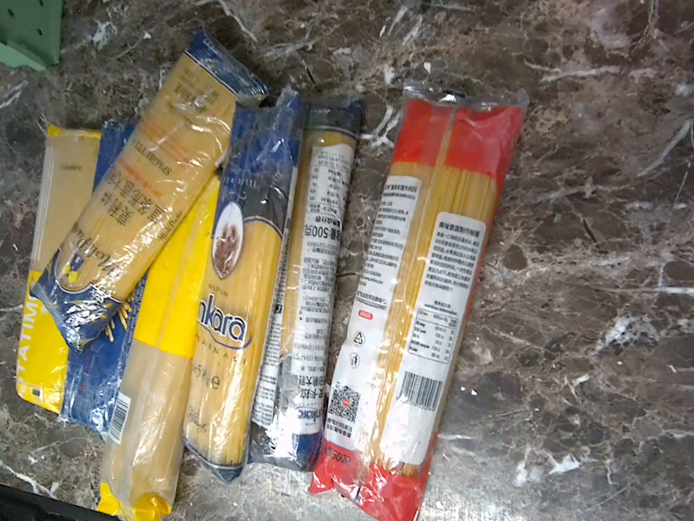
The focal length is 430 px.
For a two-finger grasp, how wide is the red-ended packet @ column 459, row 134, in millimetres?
78 millimetres
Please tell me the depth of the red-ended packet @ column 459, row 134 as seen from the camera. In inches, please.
11.4 inches from the camera.
